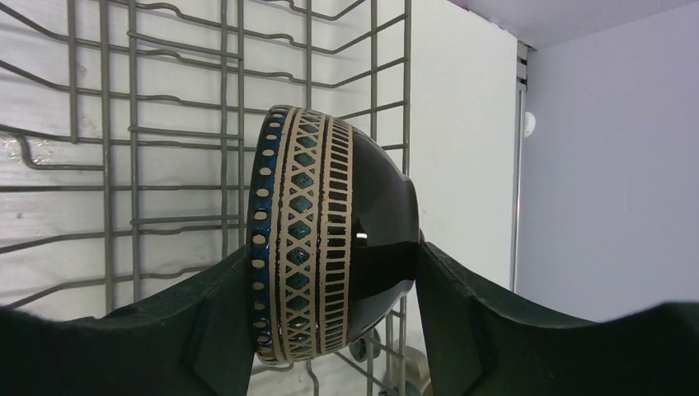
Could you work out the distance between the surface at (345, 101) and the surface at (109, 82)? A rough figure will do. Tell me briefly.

Somewhere around 0.18 m.

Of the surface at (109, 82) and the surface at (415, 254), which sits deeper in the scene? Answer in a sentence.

It's the surface at (109, 82).

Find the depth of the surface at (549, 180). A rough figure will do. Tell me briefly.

0.53 m or so.

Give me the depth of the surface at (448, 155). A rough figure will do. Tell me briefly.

Depth: 0.41 m.

